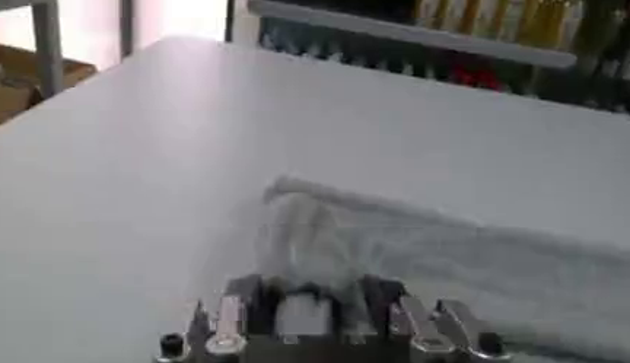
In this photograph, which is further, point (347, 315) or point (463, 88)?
point (463, 88)

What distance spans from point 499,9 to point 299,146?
1.100 m

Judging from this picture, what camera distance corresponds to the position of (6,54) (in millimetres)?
2025

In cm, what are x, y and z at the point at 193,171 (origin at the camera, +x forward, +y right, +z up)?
(32.6, -8.4, 0.7)

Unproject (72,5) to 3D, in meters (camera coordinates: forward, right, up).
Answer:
(2.031, -1.067, 0.774)

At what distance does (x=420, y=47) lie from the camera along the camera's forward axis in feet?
5.040

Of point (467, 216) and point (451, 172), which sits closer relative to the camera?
point (467, 216)

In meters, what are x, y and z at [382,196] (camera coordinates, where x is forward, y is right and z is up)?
(0.337, 0.046, -0.010)

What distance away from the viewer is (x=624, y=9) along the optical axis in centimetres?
116.6

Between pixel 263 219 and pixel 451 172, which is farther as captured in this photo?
pixel 451 172

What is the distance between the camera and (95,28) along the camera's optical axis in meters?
2.069

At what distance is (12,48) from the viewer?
6.633 ft

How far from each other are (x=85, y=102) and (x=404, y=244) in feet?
0.953

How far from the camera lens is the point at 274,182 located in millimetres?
325

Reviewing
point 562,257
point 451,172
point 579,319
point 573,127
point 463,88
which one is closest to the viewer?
point 579,319

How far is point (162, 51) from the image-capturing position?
1.798 feet

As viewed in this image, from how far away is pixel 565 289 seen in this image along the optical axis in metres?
0.272

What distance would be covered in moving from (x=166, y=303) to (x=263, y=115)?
0.242 metres

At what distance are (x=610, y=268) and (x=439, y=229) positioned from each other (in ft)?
0.331

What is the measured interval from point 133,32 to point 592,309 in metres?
2.109

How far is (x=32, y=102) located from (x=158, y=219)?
1762 millimetres

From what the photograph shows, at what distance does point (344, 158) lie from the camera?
381 millimetres

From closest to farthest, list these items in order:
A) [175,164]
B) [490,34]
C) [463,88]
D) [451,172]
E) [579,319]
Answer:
[579,319], [175,164], [451,172], [463,88], [490,34]
